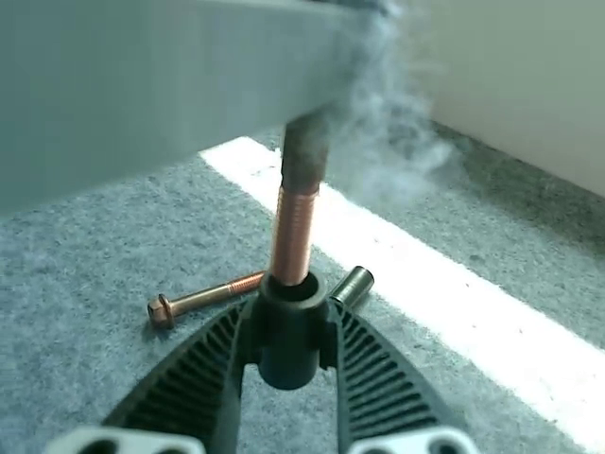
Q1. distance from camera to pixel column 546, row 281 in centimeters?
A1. 31.0 centimetres

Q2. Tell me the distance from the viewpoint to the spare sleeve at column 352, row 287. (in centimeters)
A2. 26.3 centimetres

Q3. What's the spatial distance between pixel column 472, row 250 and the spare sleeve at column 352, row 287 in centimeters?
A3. 11.7 centimetres

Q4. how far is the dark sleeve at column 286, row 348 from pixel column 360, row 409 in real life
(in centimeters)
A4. 3.5 centimetres

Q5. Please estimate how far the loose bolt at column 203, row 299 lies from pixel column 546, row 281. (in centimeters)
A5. 24.1 centimetres

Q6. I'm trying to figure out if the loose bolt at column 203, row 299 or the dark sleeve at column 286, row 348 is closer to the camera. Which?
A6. The dark sleeve

